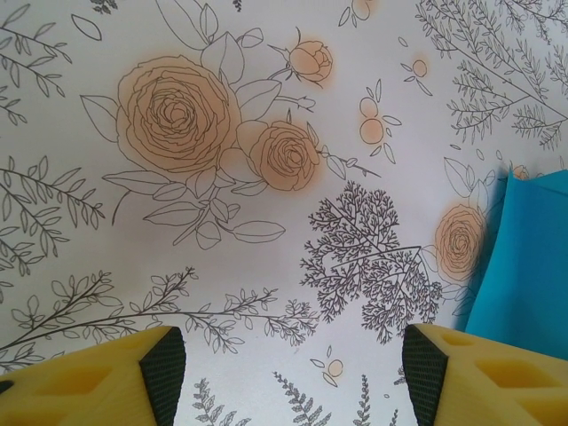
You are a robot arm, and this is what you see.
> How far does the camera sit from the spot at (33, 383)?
Approximately 6.3 cm
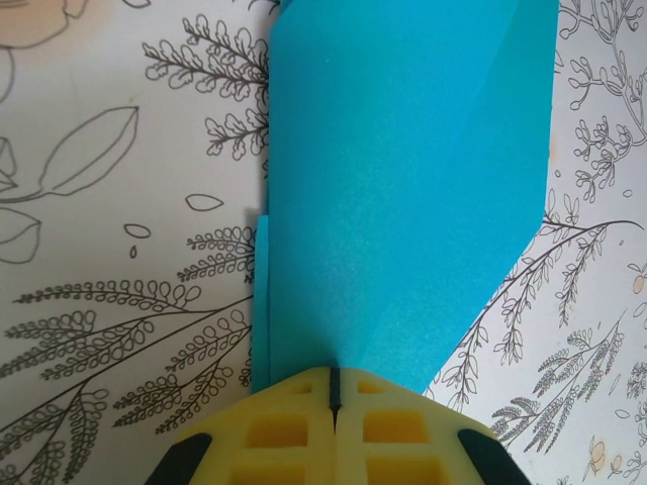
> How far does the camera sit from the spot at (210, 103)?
Approximately 7.6 cm
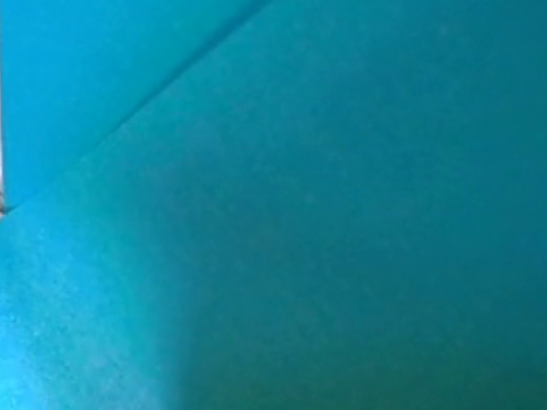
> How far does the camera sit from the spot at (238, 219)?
Approximately 7.0 cm
